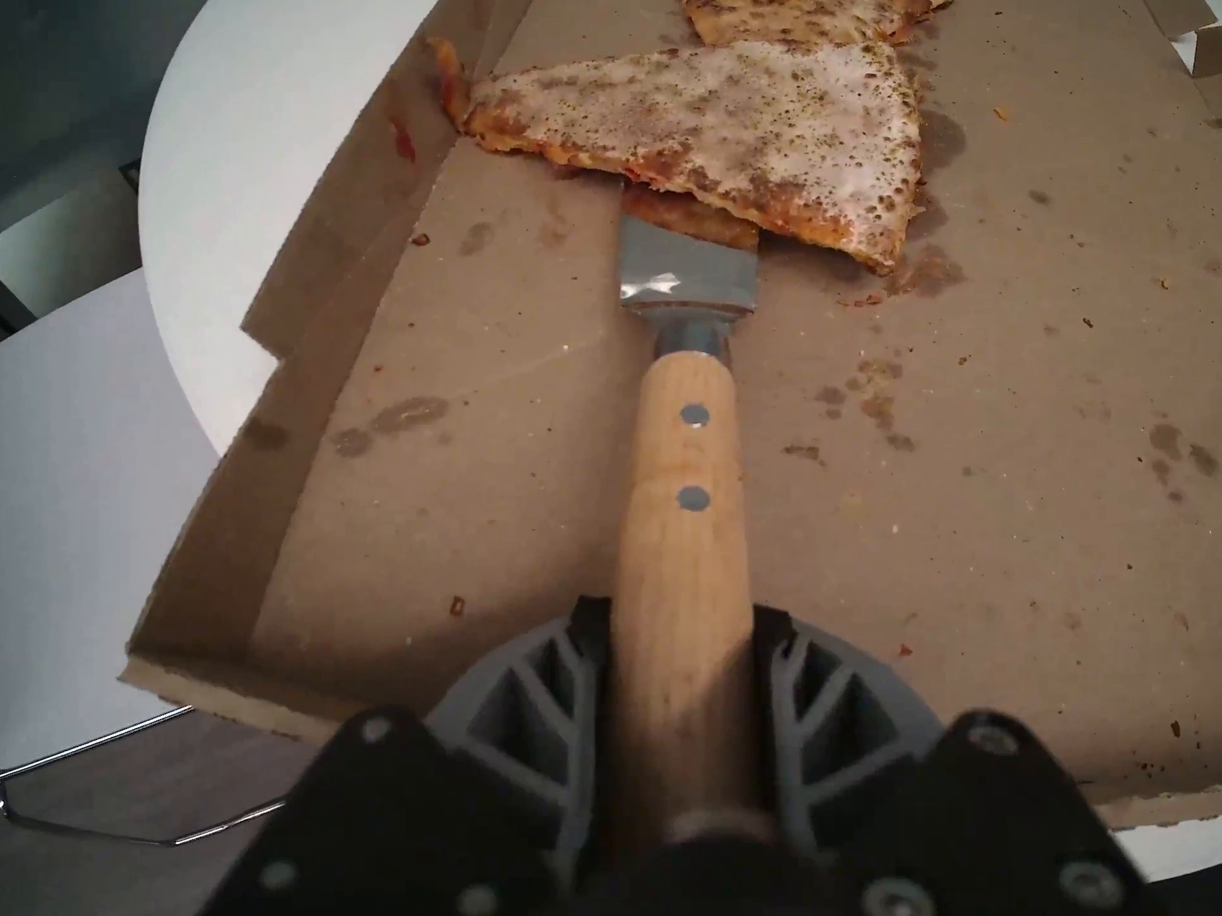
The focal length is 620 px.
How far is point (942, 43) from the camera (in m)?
0.31
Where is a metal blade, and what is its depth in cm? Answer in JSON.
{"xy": [665, 271], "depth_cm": 20.1}
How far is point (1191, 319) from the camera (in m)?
0.24
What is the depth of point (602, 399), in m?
0.20
